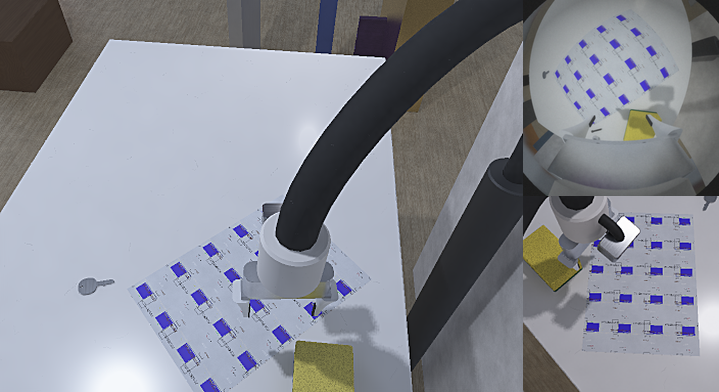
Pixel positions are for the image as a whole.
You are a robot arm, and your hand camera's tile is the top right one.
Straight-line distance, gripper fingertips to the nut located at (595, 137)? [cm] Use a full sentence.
The nut located at (595, 137) is located 16.0 centimetres from the end effector's fingertips.
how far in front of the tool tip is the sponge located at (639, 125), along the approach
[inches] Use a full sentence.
The gripper's remaining advance to be level with the sponge located at (639, 125) is 1.2 inches.
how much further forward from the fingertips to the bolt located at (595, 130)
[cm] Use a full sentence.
The bolt located at (595, 130) lies ahead of the gripper tips, along the gripper axis, by 7.3 centimetres.
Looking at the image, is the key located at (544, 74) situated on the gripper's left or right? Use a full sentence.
To grasp the key located at (544, 74), the jaws have to slide left.
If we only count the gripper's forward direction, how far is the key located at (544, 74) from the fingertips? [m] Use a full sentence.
Moving straight along its axis, the tool tip reaches the level of the key located at (544, 74) after 0.081 metres.
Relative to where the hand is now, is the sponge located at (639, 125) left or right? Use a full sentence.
To grasp the sponge located at (639, 125), the jaws have to slide right.
